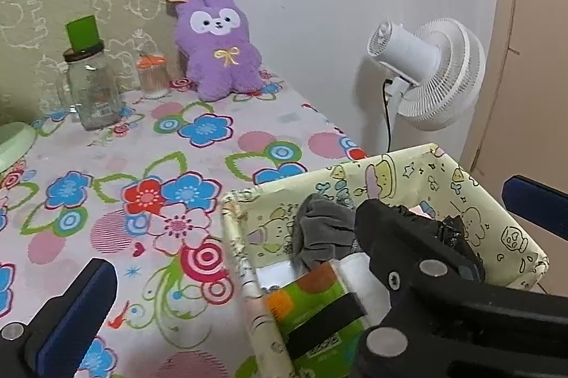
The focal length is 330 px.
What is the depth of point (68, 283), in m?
0.283
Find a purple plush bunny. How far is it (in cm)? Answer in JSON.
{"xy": [216, 45], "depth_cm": 54.0}
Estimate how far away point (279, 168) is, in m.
0.407
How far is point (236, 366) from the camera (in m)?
0.220
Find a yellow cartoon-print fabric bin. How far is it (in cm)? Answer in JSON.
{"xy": [413, 176], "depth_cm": 26.8}
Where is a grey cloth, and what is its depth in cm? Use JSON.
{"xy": [323, 232], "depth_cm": 22.4}
